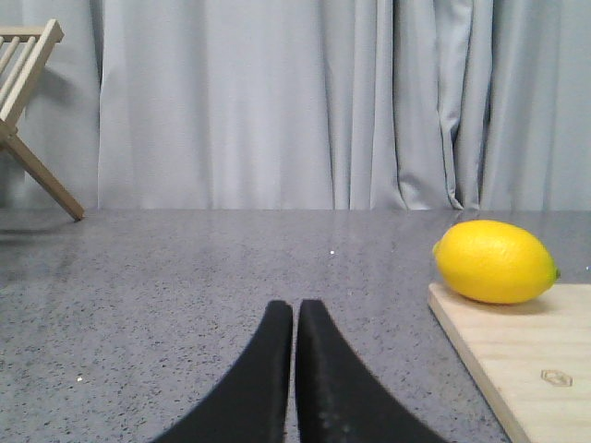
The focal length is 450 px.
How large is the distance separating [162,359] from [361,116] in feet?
1.565

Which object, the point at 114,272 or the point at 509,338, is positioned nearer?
the point at 509,338

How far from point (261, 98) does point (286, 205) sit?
0.564 ft

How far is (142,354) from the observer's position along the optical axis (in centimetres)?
32.7

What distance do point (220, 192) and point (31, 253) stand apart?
283mm

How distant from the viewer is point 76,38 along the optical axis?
66.7 cm

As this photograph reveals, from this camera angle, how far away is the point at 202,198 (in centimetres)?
72.8

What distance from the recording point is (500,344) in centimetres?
30.8

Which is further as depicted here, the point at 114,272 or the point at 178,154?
the point at 178,154

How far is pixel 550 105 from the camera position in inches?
28.14

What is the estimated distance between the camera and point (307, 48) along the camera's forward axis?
0.674 m

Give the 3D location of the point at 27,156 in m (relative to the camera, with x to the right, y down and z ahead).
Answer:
(-0.310, -0.054, 0.531)

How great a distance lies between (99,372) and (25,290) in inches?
7.03

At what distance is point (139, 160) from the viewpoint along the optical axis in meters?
0.707

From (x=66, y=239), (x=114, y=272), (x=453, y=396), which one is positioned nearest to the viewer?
(x=453, y=396)

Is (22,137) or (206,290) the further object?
(22,137)

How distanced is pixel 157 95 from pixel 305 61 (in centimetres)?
22.7

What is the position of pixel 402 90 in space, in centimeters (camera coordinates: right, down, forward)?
(16.0, -16.9, 68.8)

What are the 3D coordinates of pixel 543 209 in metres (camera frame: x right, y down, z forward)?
(0.403, 0.011, 0.748)

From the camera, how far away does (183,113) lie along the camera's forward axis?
0.692 meters

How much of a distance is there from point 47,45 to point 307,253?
426 mm

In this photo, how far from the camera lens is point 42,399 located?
0.280 metres

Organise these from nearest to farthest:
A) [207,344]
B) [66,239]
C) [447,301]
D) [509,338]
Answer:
[509,338] → [207,344] → [447,301] → [66,239]
